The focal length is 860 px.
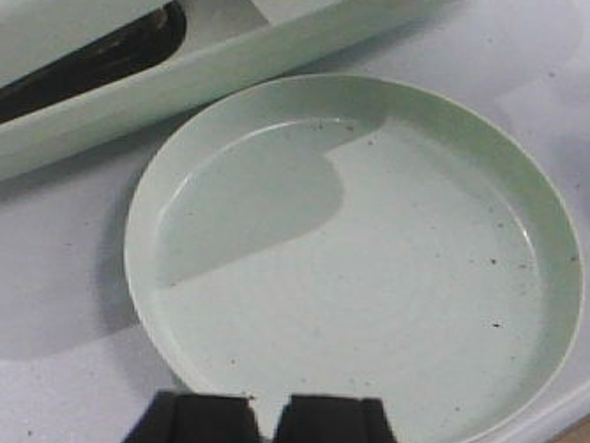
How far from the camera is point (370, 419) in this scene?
0.11m

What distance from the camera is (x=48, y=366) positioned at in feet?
1.08

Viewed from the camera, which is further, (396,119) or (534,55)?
(534,55)

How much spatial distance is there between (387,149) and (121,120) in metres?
0.12

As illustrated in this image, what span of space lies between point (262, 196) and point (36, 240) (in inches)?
3.84

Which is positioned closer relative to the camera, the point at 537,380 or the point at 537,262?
the point at 537,380

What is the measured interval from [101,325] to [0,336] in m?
0.04

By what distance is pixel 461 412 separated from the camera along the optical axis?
0.33 metres

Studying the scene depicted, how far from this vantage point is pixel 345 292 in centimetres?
35.4

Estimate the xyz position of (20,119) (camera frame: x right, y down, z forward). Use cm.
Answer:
(-10.3, -3.8, 32.3)

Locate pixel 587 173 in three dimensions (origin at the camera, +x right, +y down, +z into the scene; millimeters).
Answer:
(135, -22, 409)

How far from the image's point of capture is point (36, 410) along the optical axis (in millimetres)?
318

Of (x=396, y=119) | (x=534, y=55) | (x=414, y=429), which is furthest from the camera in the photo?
(x=534, y=55)

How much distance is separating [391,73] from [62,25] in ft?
0.60

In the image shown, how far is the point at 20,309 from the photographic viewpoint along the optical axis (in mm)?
342

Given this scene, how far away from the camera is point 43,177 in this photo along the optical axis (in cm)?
38.0

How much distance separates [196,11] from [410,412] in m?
0.18

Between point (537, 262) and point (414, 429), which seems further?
point (537, 262)

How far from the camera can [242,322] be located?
0.34 m

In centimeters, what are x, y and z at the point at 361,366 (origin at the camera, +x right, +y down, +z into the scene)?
(2.6, 5.6, 33.5)

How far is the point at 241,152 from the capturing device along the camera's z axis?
38.9 centimetres

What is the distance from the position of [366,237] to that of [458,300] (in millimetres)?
47

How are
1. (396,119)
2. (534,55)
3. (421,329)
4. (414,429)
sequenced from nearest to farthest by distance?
(414,429), (421,329), (396,119), (534,55)
